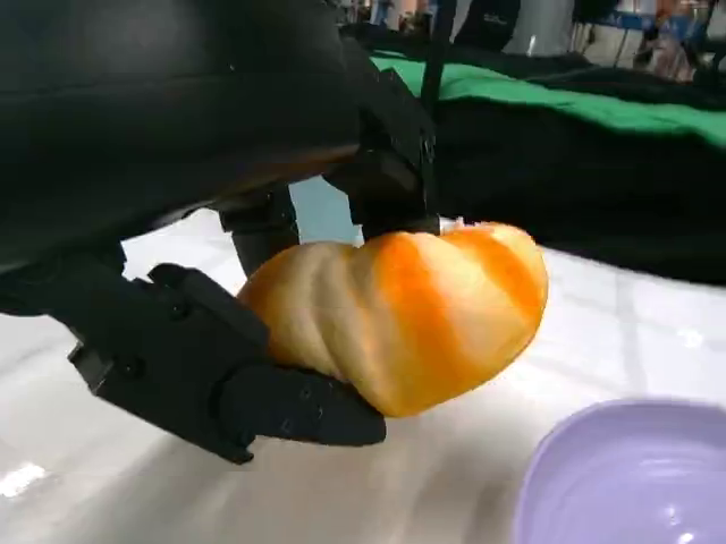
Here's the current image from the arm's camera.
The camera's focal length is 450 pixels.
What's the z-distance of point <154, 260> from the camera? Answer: Roughly 11.7 in.
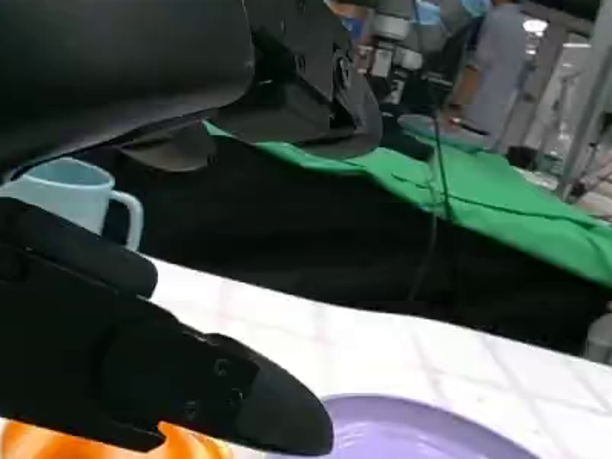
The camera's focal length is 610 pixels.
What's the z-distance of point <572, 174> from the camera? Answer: Roughly 55.1 in.
